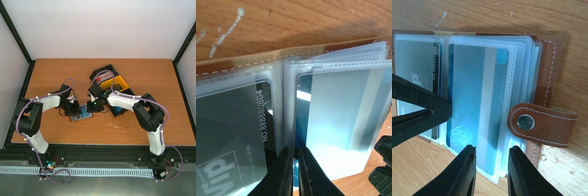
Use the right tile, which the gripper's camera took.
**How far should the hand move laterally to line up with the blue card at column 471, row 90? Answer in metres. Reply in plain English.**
Should be 0.016 m to the left.

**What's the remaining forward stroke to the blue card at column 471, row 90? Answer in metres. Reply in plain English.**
Close to 0.031 m.

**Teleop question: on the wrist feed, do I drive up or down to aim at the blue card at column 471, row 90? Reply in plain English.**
Shift up, then it points at the blue card at column 471, row 90.

